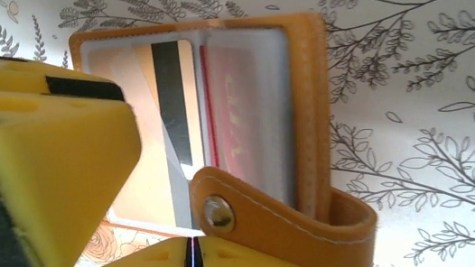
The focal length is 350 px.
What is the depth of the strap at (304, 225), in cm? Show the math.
Real size: about 3.9 cm
Endpoints: (194, 179), (372, 254)
Size in the image = sqrt((372 - 194)^2 + (254 - 179)^2) = 193 px
Depth = focal length * real size / size in the image = 350 * 3.9 / 193 = 7.1 cm
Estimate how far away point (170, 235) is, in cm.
17.7
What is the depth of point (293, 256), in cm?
7.2
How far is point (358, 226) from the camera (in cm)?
6.9
